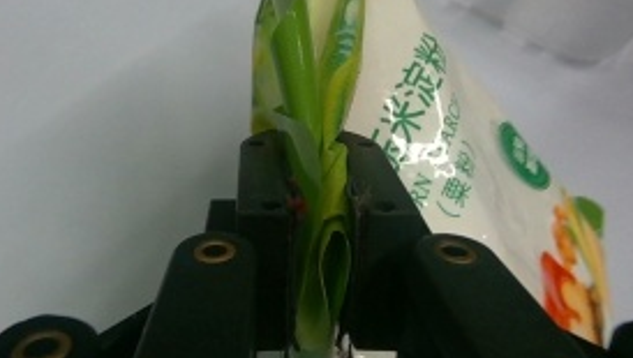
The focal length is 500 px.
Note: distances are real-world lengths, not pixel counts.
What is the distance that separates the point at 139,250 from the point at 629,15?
0.257m

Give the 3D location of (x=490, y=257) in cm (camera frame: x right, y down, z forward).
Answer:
(2.4, 1.1, 7.5)

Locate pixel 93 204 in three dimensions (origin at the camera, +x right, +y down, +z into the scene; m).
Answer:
(-0.095, 0.011, 0.204)

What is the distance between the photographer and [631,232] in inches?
9.41

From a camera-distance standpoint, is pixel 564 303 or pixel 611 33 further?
pixel 611 33

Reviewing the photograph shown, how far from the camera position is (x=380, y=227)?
7.9cm

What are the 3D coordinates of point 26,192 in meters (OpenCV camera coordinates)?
(-0.124, 0.006, 0.202)

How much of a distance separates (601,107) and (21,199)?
288mm

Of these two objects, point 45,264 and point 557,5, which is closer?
point 45,264

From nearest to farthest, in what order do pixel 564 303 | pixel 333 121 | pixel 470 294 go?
pixel 470 294 → pixel 333 121 → pixel 564 303

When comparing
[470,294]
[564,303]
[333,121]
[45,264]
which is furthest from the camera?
[45,264]

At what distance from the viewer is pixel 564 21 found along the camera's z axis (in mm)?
276

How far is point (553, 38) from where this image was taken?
0.941 feet

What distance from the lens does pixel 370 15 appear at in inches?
4.81

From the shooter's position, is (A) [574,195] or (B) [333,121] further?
(A) [574,195]

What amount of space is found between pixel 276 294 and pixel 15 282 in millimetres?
150

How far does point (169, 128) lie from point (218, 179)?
0.037 meters

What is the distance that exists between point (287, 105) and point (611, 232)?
201 millimetres

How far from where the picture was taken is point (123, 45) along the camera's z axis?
255 mm

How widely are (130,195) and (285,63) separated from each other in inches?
5.64

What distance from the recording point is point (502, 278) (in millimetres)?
70

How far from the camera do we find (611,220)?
24.0cm

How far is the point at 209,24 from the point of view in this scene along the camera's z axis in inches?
10.72
